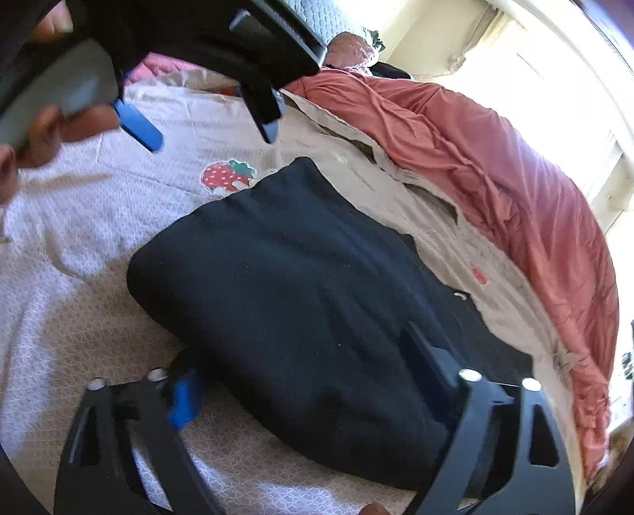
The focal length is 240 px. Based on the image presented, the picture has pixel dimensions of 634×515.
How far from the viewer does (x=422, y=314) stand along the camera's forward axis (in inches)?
6.09

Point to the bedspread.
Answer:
(80, 277)

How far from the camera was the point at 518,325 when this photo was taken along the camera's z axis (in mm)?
340

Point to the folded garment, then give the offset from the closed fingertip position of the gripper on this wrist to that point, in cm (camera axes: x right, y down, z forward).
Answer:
(317, 300), offset (0.0, -1.7, -1.0)

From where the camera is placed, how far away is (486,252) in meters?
0.450

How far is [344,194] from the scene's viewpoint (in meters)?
0.296

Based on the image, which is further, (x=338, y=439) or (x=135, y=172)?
(x=135, y=172)

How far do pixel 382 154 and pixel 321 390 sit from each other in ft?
1.599

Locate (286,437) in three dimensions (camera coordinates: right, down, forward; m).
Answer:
(-0.011, 0.070, 0.077)

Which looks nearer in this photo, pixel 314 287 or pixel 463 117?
pixel 314 287

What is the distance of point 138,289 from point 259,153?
22.5 cm

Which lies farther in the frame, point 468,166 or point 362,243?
point 468,166

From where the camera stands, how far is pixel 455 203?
0.450m

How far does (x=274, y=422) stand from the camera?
0.077 meters

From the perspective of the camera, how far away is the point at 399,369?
0.375 ft

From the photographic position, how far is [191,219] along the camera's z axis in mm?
116

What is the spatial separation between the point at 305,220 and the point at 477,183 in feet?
1.726

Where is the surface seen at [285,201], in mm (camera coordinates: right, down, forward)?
(-21, -43, 171)

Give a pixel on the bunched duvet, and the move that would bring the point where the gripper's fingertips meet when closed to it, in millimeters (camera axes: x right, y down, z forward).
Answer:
(495, 166), offset (451, -272, 323)

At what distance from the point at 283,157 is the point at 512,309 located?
1.624 feet
